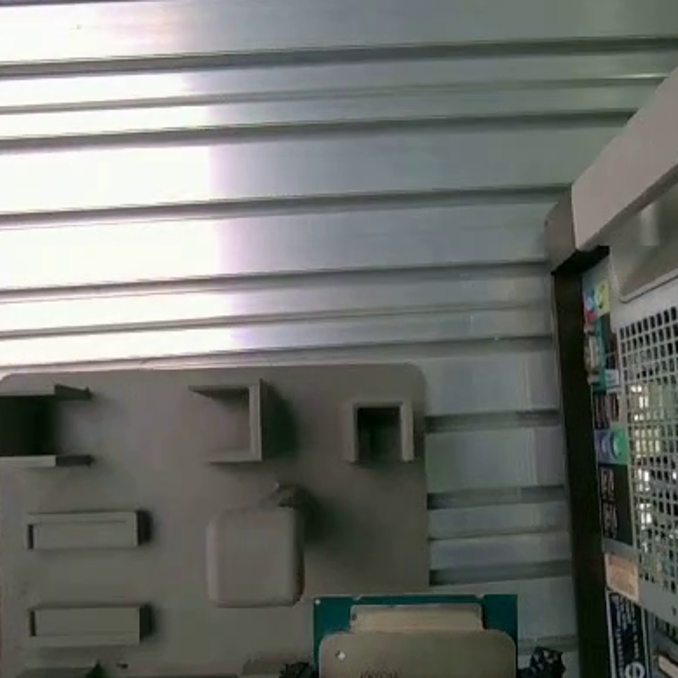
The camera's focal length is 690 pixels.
Prompt: Determine the physical width of the grey holder block located at (379, 426). Answer in a sentence.
Response: I'd say 3 cm.

Prompt: What depth does the camera see the grey holder block located at (379, 426) at? Tell me briefly.
Response: Close to 34 cm.

